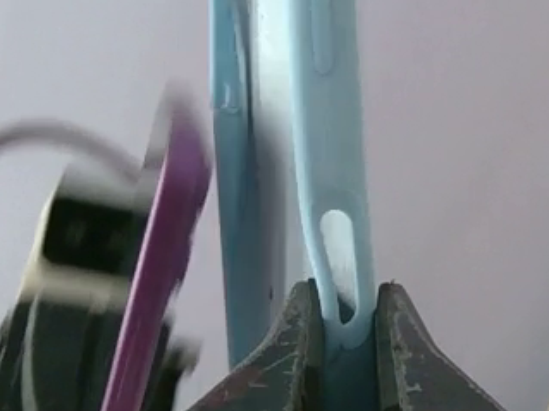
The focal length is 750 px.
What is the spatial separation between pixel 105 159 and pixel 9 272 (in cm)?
14.5

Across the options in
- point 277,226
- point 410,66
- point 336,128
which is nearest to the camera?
point 336,128

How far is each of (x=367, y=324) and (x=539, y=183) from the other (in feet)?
2.000

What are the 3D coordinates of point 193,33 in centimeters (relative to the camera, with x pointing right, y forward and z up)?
(-7.0, 68.6, 15.5)

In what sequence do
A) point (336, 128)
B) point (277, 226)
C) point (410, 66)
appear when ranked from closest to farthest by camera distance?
point (336, 128) < point (277, 226) < point (410, 66)

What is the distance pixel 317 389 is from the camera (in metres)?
0.092

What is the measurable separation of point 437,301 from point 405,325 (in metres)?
0.611

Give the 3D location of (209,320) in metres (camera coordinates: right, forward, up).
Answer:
(-0.059, 0.724, -0.109)

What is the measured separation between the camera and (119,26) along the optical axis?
0.691 m

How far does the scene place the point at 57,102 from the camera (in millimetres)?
707

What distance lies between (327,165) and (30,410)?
0.681 feet

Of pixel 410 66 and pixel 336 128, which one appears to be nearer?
pixel 336 128

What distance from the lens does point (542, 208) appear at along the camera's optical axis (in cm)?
68.2

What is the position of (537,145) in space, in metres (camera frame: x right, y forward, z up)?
(0.248, 0.673, 0.056)

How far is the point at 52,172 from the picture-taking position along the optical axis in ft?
2.348

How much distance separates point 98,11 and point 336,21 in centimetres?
61.7

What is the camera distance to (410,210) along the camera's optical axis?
69.4cm

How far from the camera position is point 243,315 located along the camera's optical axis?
0.192 meters

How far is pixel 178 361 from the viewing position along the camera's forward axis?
12.34 inches

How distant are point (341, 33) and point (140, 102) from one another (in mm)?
604

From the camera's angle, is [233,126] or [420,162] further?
[420,162]

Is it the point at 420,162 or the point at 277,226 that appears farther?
the point at 420,162

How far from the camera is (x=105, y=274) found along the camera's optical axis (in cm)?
33.6
